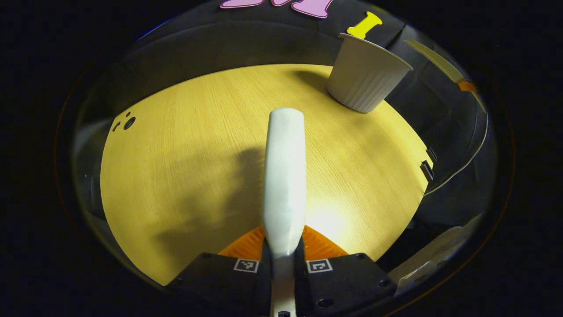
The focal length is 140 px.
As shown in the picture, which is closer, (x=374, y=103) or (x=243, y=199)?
(x=243, y=199)

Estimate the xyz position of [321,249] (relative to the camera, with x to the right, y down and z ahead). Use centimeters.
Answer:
(3.0, 7.3, 8.1)

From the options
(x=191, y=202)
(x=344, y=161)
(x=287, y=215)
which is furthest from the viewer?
(x=344, y=161)

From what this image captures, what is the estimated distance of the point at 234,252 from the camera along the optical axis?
0.251 ft

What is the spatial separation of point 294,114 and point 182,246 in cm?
24.8

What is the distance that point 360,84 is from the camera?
0.764 feet

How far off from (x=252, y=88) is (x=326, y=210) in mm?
322

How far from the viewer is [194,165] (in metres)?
0.187

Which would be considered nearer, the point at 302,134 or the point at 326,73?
the point at 302,134

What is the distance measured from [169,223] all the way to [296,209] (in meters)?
0.194

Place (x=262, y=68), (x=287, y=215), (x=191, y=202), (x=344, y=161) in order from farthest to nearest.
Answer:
1. (x=262, y=68)
2. (x=344, y=161)
3. (x=191, y=202)
4. (x=287, y=215)

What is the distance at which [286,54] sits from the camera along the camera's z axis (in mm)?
342

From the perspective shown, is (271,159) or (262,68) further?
(262,68)

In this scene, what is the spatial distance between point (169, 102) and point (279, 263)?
40.4 centimetres

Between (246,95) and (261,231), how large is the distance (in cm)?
29.0

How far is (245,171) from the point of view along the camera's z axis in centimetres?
19.7

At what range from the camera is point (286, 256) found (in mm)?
85

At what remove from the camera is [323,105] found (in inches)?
11.51

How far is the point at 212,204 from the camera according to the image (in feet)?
0.552

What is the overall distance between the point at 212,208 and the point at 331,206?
0.172m

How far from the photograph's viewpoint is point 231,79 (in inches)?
11.77

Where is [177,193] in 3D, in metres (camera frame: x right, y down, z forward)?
(-0.153, 0.055, 0.164)

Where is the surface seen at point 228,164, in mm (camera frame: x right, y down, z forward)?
(-77, 5, 197)
